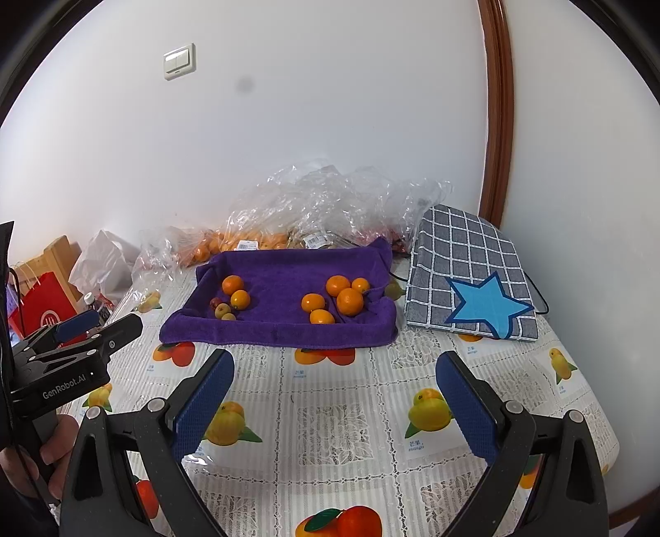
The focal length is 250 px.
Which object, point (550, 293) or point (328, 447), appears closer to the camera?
point (328, 447)

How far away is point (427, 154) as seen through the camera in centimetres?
56.1

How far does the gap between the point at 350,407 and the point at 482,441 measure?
0.233 m

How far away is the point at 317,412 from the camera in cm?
26.9

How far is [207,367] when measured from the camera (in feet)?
0.299

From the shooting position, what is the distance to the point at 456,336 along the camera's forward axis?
0.347 m

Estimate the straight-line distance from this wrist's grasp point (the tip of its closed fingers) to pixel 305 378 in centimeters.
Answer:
20.5

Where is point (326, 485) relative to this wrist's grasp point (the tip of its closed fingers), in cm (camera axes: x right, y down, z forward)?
(-0.9, 17.0, 6.6)

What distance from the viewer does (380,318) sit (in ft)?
1.173

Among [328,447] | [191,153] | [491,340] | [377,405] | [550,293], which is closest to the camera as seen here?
[328,447]

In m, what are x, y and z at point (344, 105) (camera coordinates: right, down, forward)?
(0.021, -0.405, 0.489)

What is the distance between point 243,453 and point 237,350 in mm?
158

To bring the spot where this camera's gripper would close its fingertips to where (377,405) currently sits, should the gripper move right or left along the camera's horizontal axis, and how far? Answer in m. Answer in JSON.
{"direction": "right", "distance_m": 0.049}

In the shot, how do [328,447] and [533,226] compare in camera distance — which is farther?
[533,226]

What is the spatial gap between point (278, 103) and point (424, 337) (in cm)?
57.3

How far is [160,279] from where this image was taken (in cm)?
47.2

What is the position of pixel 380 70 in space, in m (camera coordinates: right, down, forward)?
(0.106, -0.493, 0.436)

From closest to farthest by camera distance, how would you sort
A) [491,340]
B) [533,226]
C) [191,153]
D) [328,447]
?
[328,447] < [491,340] < [533,226] < [191,153]

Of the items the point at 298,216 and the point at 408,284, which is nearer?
the point at 408,284

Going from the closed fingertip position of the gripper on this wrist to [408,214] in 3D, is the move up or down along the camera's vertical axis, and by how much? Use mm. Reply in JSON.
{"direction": "up", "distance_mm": 162}

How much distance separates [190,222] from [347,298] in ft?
1.711

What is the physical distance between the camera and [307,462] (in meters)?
0.217

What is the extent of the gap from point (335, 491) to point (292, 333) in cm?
21.4

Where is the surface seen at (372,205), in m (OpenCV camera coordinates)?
(0.076, -0.151, 0.494)

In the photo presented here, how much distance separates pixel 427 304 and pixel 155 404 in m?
0.378

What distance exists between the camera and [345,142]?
1.773 ft

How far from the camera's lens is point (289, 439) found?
240 millimetres
